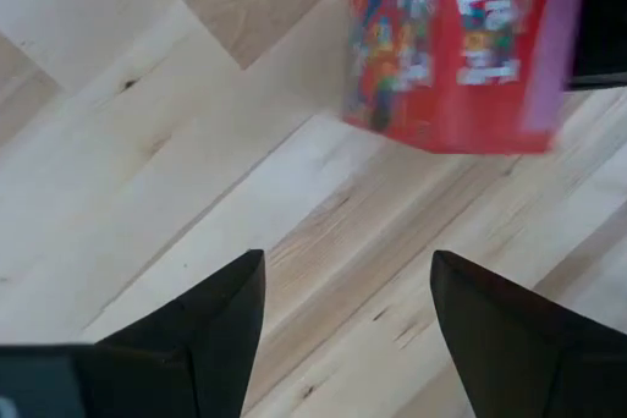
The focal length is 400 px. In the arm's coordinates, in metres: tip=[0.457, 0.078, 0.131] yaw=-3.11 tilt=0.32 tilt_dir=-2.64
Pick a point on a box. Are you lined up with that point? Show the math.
Box: at (455, 62)
Going straight down, the gripper lands at: (266, 186)
Error right in the image ≈ 0.047 m
Error up in the image ≈ 0.059 m
Image right, in the arm's axes = (cos(yaw), sin(yaw)) = (cos(-3.11), sin(-3.11)) = (-1.000, -0.032)
Image up, in the arm's axes = (-sin(yaw), cos(yaw)) = (0.032, -1.000)
Move = error right · image right + error up · image up = 0.047 · (-1.000, -0.032) + 0.059 · (0.032, -1.000) = (-0.045, -0.061) m
Target = tip + move = (0.457, 0.078) + (-0.045, -0.061) = (0.412, 0.017) m
Length of the move = √((-0.045)² + (-0.061)²) = 0.076 m
Lined up (within 0.02 m)? 0.076 ≥ 0.02, so no
